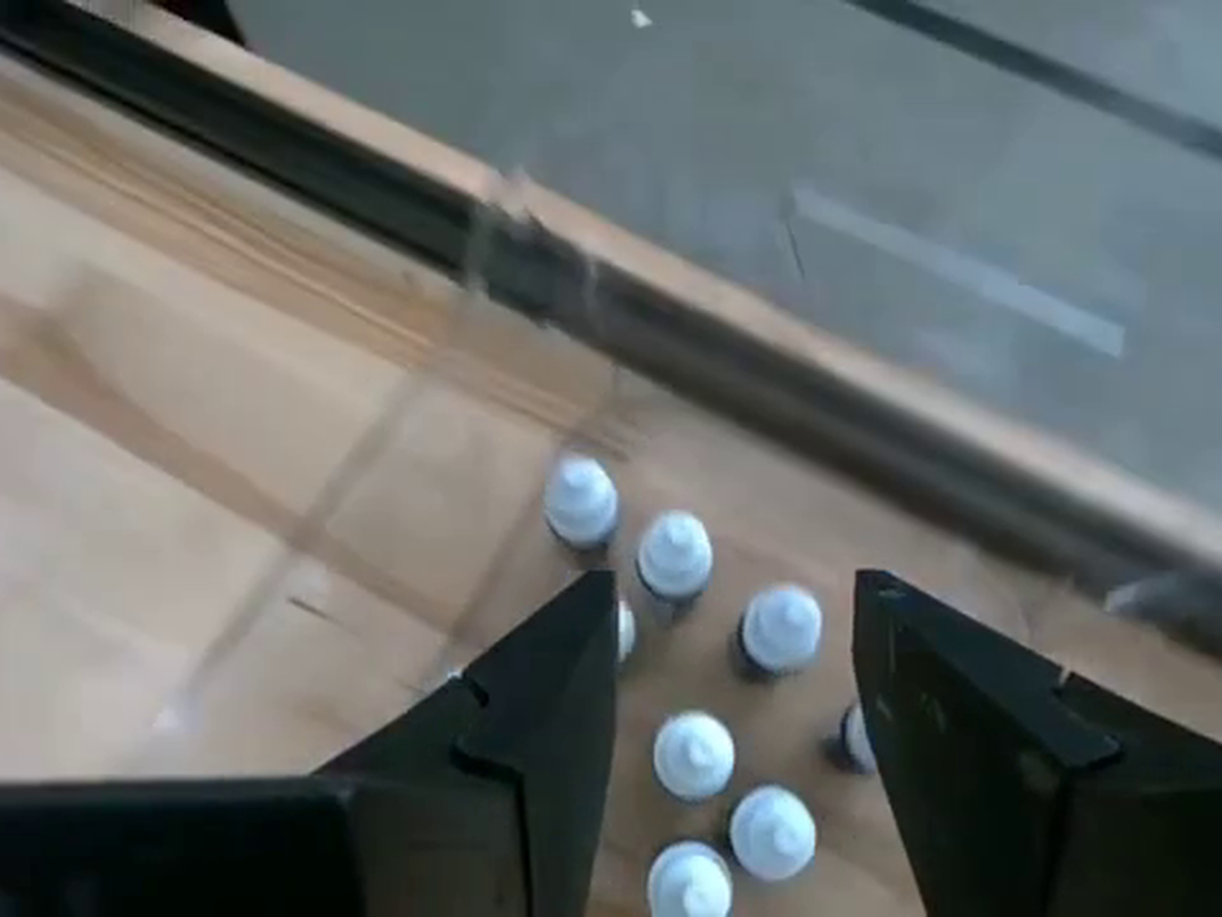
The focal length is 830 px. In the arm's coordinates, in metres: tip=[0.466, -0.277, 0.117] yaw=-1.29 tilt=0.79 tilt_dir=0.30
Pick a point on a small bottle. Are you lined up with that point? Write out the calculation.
Small bottle: at (693, 752)
Where the gripper would land if it went straight down: (715, 719)
Gap right in the image ≈ -0.006 m
Gap up in the image ≈ -0.012 m
Image right, in the arm's axes = (cos(yaw), sin(yaw)) = (cos(-1.29), sin(-1.29)) = (0.277, -0.961)
Image up, in the arm's axes = (-sin(yaw), cos(yaw)) = (0.961, 0.277)
Move = gap right · image right + gap up · image up = -0.006 · (0.277, -0.961) + (-0.012) · (0.961, 0.277) = (-0.013, 0.002) m
Goal = tip + move = (0.466, -0.277) + (-0.013, 0.002) = (0.453, -0.275) m
Distance to move = √((-0.013)² + 0.002²) = 0.013 m
Lined up (within 0.02 m)? 0.013 < 0.02, so yes
